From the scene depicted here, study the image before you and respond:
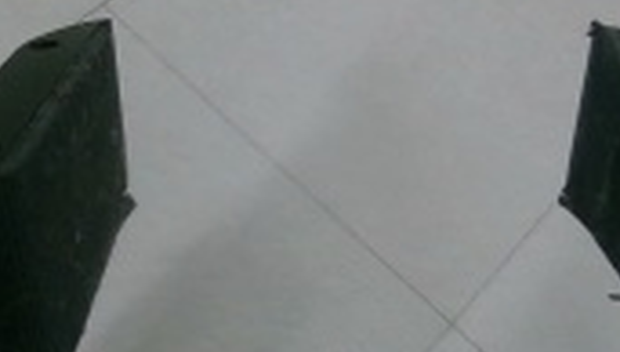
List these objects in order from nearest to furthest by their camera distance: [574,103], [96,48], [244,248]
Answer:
[96,48] < [244,248] < [574,103]

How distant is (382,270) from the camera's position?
0.467 feet

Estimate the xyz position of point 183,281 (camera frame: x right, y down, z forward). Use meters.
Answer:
(-0.022, 0.018, 0.137)

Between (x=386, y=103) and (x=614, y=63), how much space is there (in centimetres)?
6.2

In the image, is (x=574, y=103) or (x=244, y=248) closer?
(x=244, y=248)

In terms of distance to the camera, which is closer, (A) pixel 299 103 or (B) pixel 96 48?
(B) pixel 96 48

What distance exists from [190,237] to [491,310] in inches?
2.18

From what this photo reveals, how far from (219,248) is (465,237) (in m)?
0.045

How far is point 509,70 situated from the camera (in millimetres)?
163

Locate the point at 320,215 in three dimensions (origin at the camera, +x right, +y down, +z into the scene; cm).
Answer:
(0.2, 0.7, 14.5)

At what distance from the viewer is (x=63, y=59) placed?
0.095 metres

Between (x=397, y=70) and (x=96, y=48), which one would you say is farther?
(x=397, y=70)

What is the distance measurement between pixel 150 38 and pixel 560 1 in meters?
0.088

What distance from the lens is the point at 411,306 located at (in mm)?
140

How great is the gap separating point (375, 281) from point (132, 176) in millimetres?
48

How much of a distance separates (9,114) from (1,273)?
1.7 cm

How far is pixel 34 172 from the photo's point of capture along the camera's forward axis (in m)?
0.080

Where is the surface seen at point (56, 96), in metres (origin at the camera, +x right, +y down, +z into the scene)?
(-0.028, -0.009, 0.087)

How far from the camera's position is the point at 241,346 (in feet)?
0.440

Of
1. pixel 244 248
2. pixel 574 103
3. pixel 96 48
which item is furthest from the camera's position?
pixel 574 103

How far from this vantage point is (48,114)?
84mm

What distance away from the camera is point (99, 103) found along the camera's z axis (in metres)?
0.100

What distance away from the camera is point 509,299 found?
143 mm
